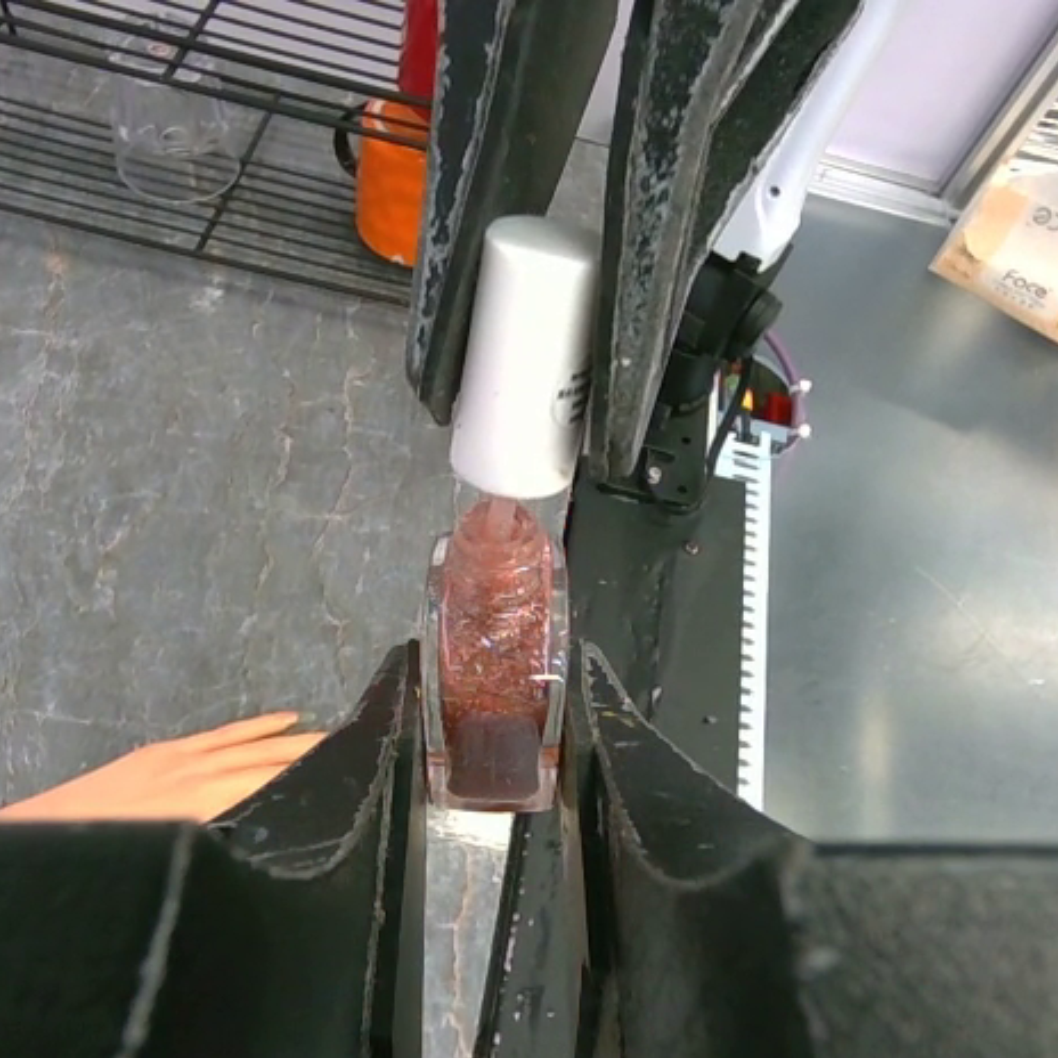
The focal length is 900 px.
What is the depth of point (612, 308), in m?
0.098
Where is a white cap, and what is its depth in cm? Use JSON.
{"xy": [527, 363], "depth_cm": 10.2}
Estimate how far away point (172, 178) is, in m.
0.627
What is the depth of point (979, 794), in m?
0.519
